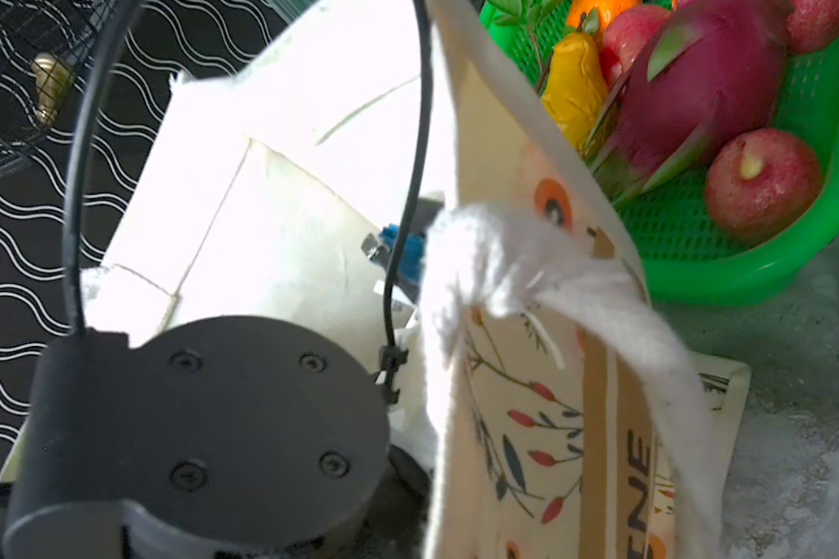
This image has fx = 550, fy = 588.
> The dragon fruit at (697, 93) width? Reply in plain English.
I'd put it at 7.4 cm.
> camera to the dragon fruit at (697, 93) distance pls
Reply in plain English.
32.1 cm from the camera.
